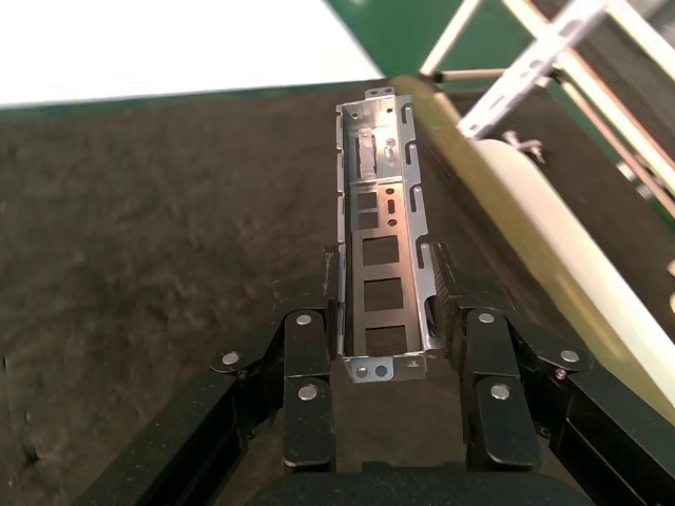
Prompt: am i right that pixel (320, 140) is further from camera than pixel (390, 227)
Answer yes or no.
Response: yes

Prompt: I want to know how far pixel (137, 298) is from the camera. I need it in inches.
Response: 8.6 inches

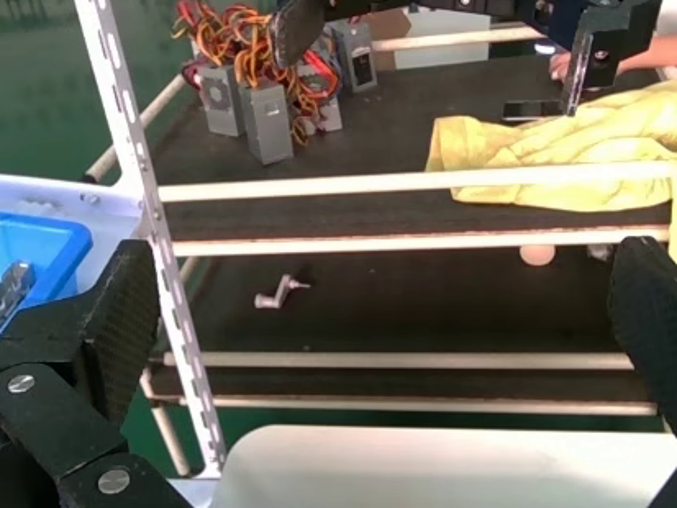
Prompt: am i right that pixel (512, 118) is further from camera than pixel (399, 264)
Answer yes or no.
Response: no

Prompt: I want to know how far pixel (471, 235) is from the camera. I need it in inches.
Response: 45.4 inches

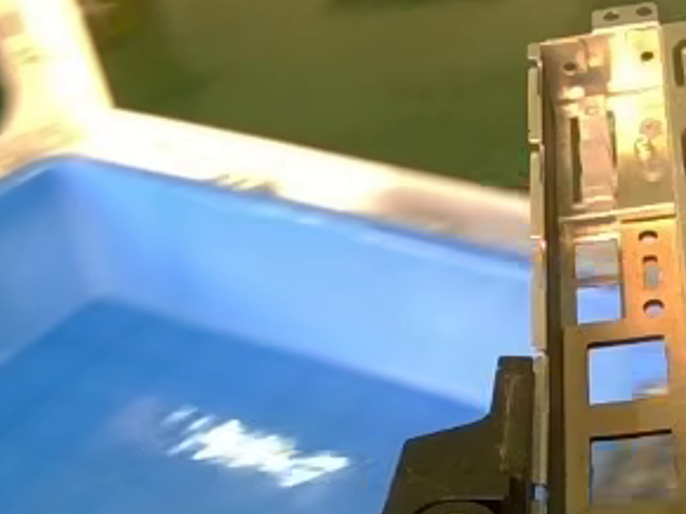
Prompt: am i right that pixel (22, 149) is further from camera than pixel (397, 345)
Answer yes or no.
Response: yes

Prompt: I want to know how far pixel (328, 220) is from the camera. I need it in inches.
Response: 17.6 inches

